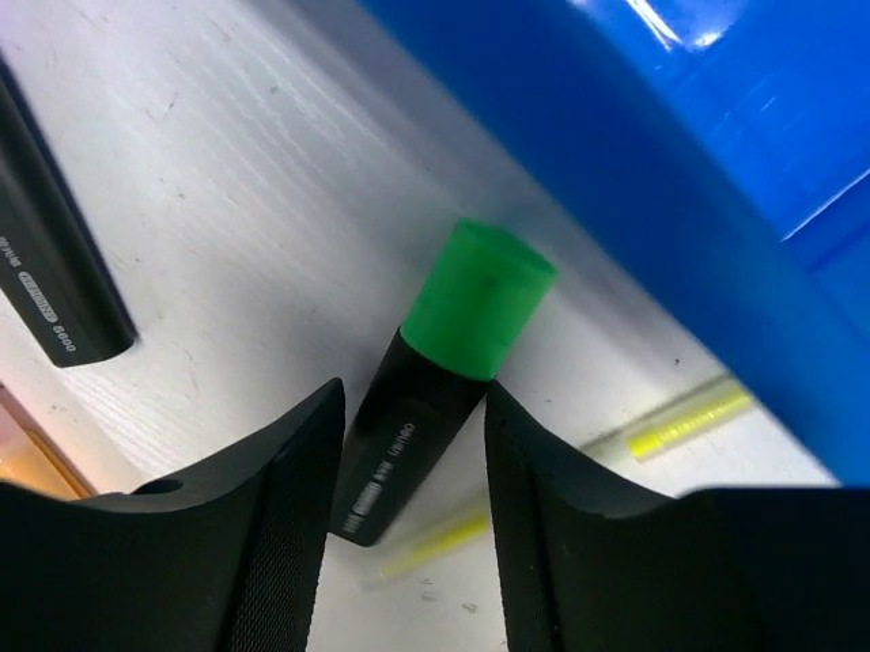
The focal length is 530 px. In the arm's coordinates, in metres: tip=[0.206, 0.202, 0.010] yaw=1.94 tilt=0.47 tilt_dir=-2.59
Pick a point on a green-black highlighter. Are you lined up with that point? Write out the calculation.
Green-black highlighter: at (487, 281)
Spot straight below the gripper: (412, 393)
Offset right in the image ≈ 0.019 m
Offset up in the image ≈ 0.037 m
Image right, in the arm's axes = (cos(yaw), sin(yaw)) = (cos(1.94), sin(1.94)) = (-0.361, 0.933)
Image up, in the arm's axes = (-sin(yaw), cos(yaw)) = (-0.933, -0.361)
Move = offset right × image right + offset up × image up = 0.019 × (-0.361, 0.933) + 0.037 × (-0.933, -0.361) = (-0.041, 0.004) m
Goal = tip + move = (0.206, 0.202) + (-0.041, 0.004) = (0.165, 0.206) m
Distance to move = √((-0.041)² + 0.004²) = 0.041 m
Lined up (within 0.02 m)? 0.041 ≥ 0.02, so no
